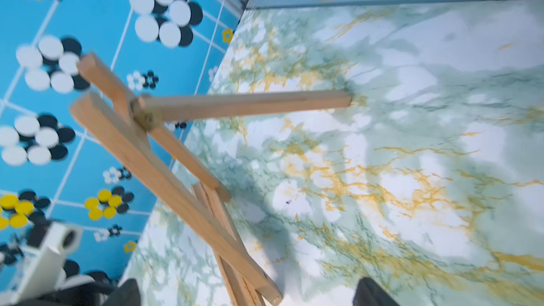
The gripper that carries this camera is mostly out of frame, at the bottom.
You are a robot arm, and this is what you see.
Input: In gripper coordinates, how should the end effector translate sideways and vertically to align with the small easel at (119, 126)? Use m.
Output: 0.075 m left, then 0.027 m up
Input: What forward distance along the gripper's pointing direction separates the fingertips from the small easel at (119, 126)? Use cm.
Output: 8.3 cm
